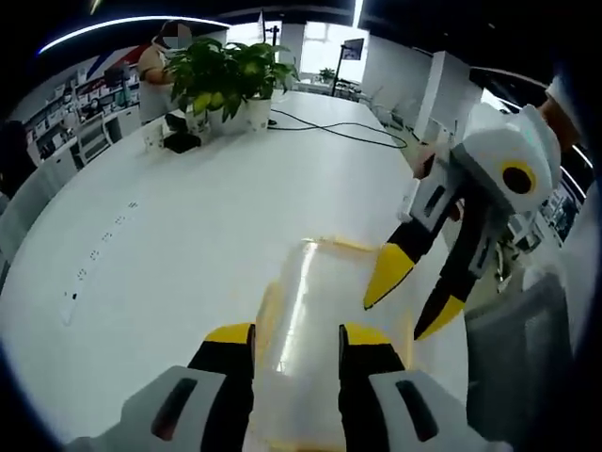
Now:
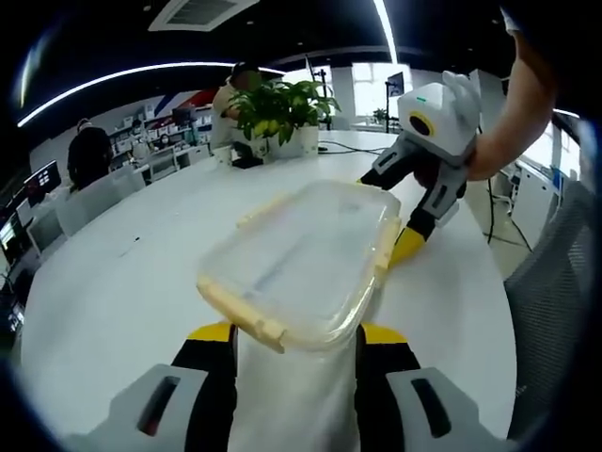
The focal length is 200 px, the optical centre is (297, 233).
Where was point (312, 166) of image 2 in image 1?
[263, 149]
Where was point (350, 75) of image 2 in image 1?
[301, 33]
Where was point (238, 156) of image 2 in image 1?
[170, 131]
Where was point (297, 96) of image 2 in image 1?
[252, 62]
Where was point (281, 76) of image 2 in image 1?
[226, 29]
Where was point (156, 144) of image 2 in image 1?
[86, 110]
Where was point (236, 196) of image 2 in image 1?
[176, 213]
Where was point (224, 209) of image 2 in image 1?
[165, 242]
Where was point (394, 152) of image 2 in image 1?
moved
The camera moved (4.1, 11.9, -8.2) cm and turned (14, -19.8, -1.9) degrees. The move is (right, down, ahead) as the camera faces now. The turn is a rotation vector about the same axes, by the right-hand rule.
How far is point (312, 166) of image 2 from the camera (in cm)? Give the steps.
Match in image 1: (263, 149)
Lens distortion: too large to triangulate
Depth ≈ 55.6 cm
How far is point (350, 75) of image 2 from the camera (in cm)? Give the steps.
Match in image 1: (301, 33)
Lens distortion: too large to triangulate
Depth ≈ 413.5 cm
